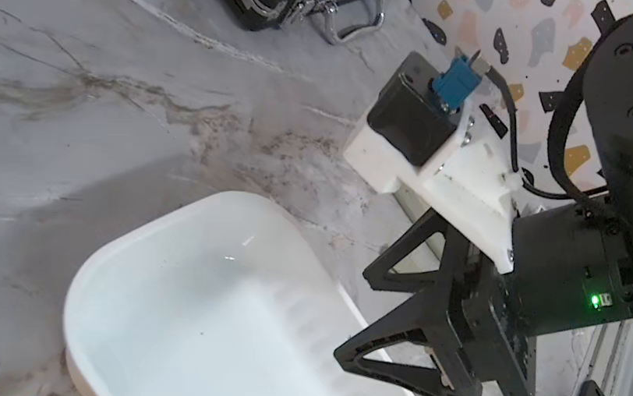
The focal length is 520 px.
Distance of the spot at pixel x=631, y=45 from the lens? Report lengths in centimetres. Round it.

17 centimetres

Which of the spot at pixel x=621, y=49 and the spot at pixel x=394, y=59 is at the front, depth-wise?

the spot at pixel x=621, y=49

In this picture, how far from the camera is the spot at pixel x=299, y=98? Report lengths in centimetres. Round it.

53 centimetres

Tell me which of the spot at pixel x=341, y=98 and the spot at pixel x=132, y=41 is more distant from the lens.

the spot at pixel x=341, y=98

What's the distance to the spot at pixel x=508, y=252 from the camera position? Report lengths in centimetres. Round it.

23 centimetres

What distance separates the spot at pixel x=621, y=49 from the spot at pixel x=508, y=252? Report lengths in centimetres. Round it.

9 centimetres

